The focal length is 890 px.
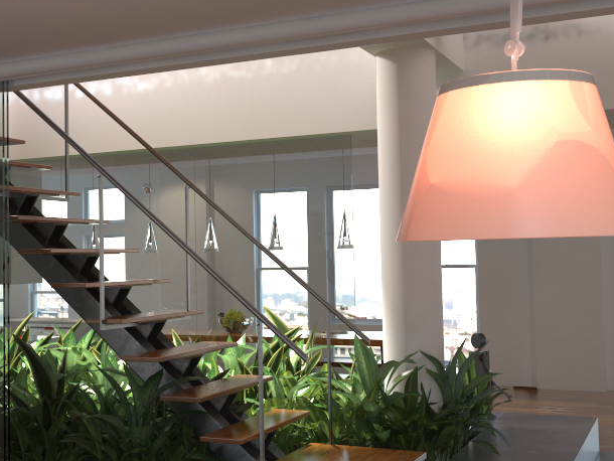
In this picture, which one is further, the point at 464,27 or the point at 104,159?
the point at 104,159

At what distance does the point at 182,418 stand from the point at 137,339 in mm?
437

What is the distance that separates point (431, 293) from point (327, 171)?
1.51m

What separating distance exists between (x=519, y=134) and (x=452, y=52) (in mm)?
4165

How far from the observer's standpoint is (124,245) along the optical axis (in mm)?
6636

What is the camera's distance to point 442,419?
4481 mm

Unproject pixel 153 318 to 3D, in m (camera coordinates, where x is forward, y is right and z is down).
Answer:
(4.26, -0.74, 0.42)

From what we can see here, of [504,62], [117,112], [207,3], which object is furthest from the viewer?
[117,112]

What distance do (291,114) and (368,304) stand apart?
5178 millimetres

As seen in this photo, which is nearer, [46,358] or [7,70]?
[7,70]

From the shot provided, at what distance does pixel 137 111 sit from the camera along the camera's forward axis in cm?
645

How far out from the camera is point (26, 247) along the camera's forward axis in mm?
4535

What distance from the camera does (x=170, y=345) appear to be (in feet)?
14.6

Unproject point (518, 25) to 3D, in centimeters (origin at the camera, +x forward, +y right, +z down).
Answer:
(137, 32, -31)

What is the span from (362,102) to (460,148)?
457cm

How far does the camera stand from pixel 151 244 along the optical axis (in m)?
6.54

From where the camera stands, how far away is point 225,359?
17.7 feet

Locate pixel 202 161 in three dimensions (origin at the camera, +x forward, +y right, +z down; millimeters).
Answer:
(6394, -752, -497)

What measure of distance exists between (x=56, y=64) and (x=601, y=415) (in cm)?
626

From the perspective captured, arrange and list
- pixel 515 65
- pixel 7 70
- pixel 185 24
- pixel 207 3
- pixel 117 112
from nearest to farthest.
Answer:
pixel 515 65 → pixel 207 3 → pixel 185 24 → pixel 7 70 → pixel 117 112

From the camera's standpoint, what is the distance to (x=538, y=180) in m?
1.22

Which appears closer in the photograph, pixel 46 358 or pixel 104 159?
pixel 46 358

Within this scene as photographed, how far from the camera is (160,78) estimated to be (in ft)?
20.9
